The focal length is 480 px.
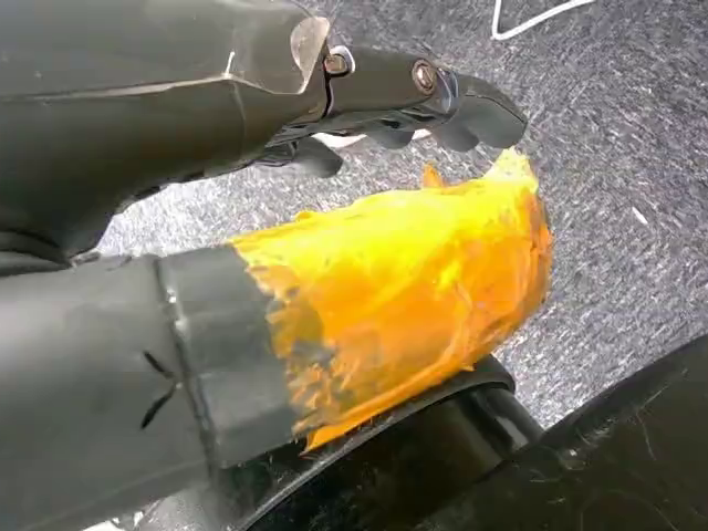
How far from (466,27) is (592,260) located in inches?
13.81

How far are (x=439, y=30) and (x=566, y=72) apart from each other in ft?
0.66

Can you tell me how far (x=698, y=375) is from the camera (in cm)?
10.3

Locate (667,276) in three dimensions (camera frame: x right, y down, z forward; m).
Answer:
(0.289, 0.010, 0.417)

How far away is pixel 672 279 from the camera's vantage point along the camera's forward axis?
16.29 inches

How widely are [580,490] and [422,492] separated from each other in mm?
27

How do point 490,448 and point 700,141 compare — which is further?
point 700,141

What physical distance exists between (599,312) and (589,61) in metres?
0.27

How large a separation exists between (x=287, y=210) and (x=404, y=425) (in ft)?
2.12

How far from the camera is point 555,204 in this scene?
498 millimetres

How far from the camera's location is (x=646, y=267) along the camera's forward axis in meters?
0.43

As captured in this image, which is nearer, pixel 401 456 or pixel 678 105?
pixel 401 456

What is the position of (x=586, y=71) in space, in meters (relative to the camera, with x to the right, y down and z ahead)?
(0.251, -0.210, 0.497)

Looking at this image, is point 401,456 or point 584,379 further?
point 584,379

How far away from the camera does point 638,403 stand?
3.65 inches

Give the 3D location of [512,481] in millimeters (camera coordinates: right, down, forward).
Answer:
(26, 36, 77)

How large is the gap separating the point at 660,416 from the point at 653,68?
0.49m

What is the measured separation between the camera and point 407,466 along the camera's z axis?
0.270 ft

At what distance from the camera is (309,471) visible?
80mm

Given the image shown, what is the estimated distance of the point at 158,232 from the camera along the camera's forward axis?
930 millimetres

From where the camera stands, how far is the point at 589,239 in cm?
46.9
